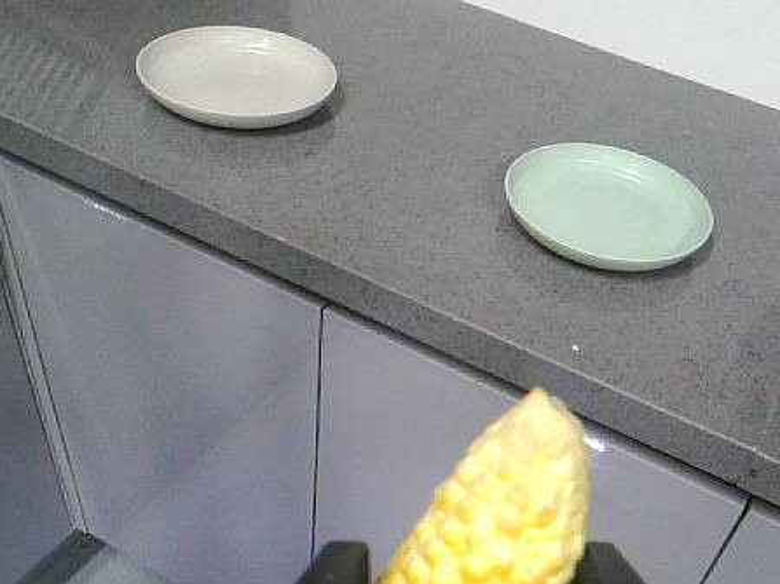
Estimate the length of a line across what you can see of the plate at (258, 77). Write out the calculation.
Real span ≈ 19.4 cm
Edge pixels: (138, 77), (335, 77)
Apparent span = 335 − 138 = 197 px
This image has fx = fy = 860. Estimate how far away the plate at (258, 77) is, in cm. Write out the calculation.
Distance from the camera = focal length × real span / apparent span = 860 × 19.4 / 197 = 84.7 cm
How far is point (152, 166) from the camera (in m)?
0.788
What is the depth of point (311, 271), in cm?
74.6
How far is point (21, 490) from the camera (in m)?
1.214
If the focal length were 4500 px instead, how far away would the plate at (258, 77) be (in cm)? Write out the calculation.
Distance from the camera = focal length × real span / apparent span = 4500 × 19.4 / 197 = 443.1 cm
